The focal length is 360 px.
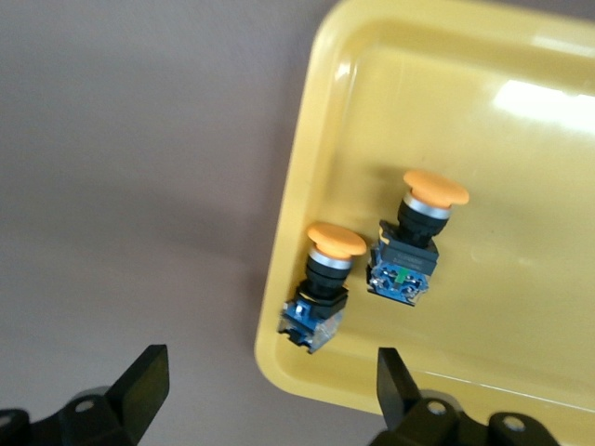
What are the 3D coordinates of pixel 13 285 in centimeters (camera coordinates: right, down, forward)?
(-23.5, 5.0, 29.2)

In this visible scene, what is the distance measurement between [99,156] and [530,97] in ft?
0.906

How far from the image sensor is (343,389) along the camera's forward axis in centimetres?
26.5

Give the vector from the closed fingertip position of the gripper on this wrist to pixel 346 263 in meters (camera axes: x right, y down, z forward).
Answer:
(0.040, -0.036, 0.060)

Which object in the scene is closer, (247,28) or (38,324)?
(247,28)

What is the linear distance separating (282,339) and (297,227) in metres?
0.091

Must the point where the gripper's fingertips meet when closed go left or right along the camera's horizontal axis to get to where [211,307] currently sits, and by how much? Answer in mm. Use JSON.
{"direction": "left", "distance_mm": 58}

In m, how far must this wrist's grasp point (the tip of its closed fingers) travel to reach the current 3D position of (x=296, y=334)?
0.075

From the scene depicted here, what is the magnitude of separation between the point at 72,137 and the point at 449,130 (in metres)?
0.249

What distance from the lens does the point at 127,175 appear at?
249 millimetres

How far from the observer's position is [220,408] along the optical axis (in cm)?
31.4

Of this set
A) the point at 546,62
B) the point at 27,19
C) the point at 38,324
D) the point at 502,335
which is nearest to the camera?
the point at 546,62

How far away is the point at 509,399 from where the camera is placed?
277 millimetres

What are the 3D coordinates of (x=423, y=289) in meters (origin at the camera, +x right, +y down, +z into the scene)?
(0.078, 0.041, 0.226)

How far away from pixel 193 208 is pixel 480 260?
201 mm

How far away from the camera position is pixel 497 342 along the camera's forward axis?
0.265 meters

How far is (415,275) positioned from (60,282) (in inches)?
10.67

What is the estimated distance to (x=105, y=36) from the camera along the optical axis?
22.0cm

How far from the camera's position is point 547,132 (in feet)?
0.697

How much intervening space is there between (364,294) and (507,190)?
0.117m

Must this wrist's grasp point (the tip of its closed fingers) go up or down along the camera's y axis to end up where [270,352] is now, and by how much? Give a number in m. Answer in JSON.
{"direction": "down", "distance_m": 0.032}

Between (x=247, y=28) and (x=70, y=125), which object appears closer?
(x=247, y=28)

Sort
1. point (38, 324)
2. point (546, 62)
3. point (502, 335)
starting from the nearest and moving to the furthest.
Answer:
point (546, 62) < point (502, 335) < point (38, 324)

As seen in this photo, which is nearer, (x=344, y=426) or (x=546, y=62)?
(x=546, y=62)

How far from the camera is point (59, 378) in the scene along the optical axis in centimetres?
32.2

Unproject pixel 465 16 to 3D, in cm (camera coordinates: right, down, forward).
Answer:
(8.1, -10.2, 17.5)

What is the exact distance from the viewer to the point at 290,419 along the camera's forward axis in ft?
1.016
